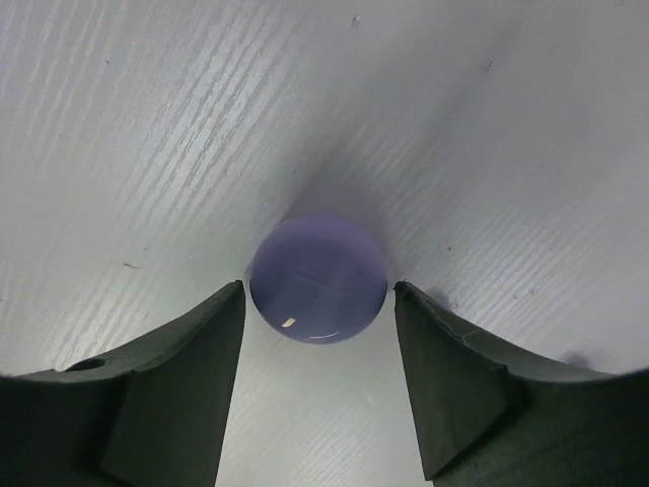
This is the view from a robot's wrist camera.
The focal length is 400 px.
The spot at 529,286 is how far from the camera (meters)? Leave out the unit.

0.151

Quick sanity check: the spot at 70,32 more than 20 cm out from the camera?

Nope

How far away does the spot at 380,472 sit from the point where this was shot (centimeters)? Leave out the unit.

19.3

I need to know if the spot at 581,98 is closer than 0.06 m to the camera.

Nope

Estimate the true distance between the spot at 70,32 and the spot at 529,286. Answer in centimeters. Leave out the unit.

18.2

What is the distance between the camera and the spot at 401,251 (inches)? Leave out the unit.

5.8

